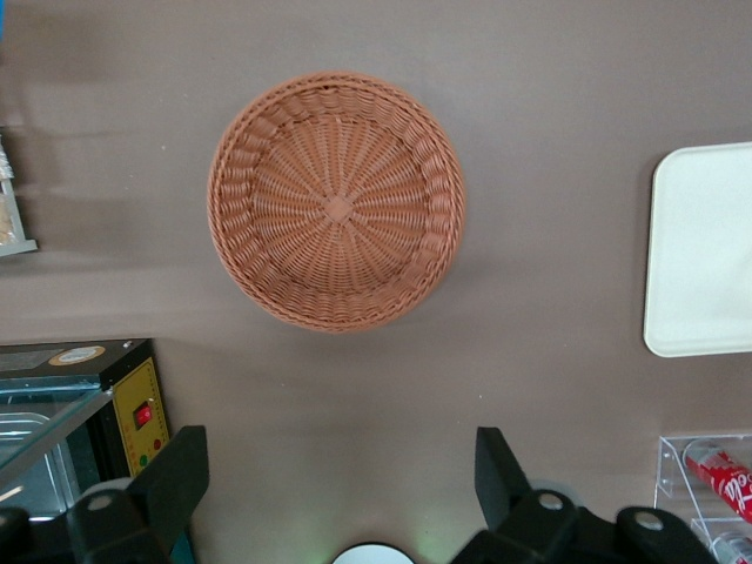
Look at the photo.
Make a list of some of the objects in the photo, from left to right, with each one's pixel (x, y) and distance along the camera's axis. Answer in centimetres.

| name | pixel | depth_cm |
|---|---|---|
| white rack | [8, 205] | 56.3 |
| black and yellow machine | [75, 417] | 47.1 |
| brown wicker basket | [336, 200] | 56.0 |
| white rack | [678, 491] | 65.7 |
| white rectangular tray | [699, 291] | 58.2 |
| red soda can | [732, 481] | 56.7 |

